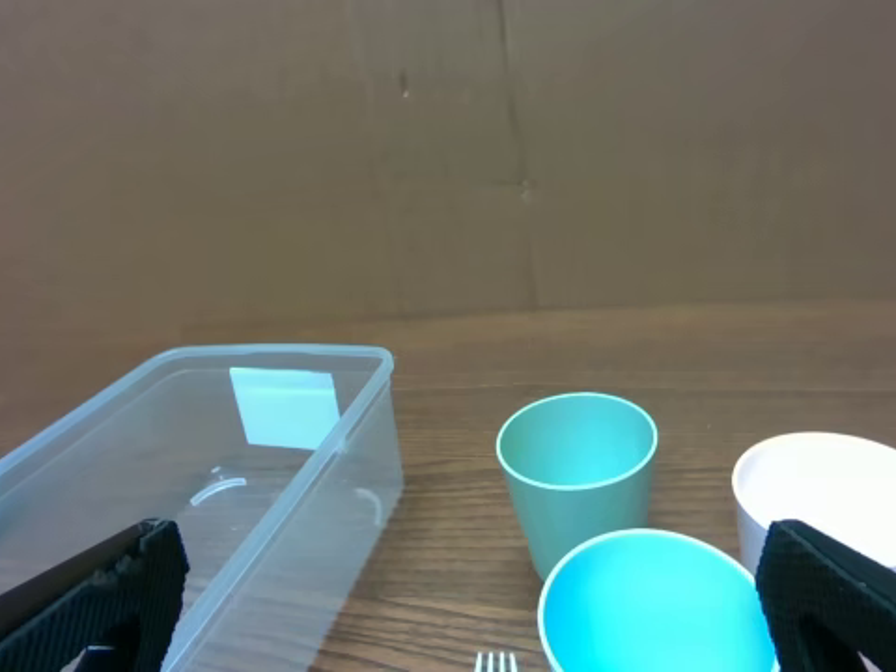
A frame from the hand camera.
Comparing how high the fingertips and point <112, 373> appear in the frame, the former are lower.
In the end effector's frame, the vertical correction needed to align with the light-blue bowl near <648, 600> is 4.8 inches down.
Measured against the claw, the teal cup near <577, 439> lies right.
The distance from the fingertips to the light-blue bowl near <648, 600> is 6.8 inches.
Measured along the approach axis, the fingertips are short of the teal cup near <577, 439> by 8.0 inches.
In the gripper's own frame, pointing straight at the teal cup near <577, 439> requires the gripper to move down.
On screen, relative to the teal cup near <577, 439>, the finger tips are lower.
